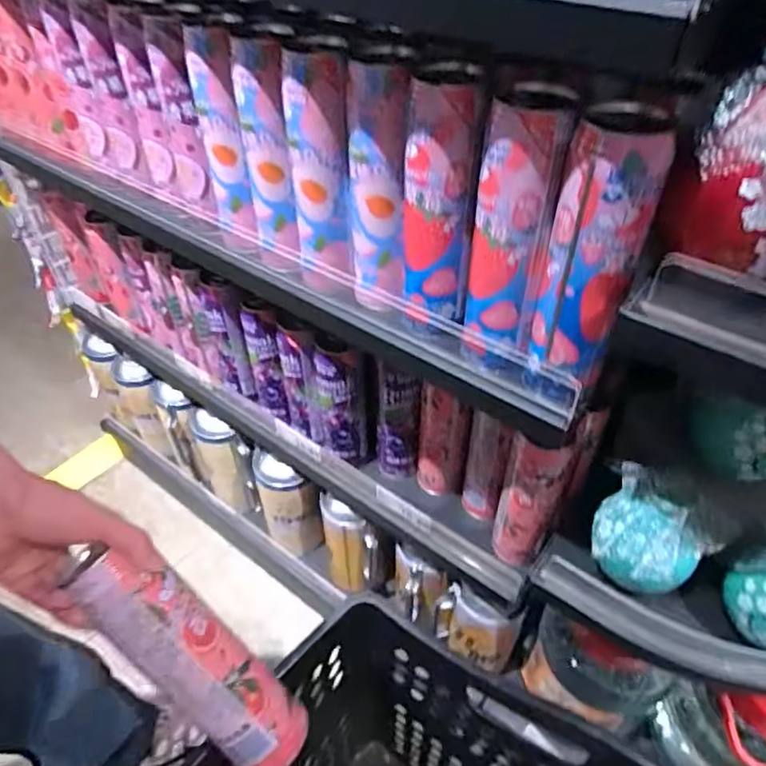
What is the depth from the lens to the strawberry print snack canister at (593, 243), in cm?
43.3
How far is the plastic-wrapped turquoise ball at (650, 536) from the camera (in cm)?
59.1
